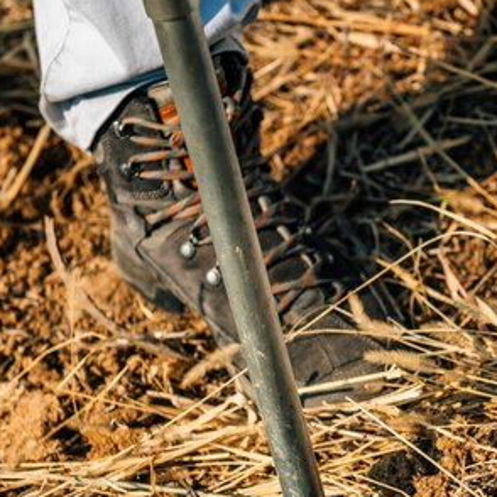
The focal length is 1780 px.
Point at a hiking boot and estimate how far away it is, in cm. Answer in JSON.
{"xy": [188, 247], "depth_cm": 133.2}
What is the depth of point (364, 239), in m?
1.454
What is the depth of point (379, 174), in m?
1.509
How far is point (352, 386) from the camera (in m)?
1.280
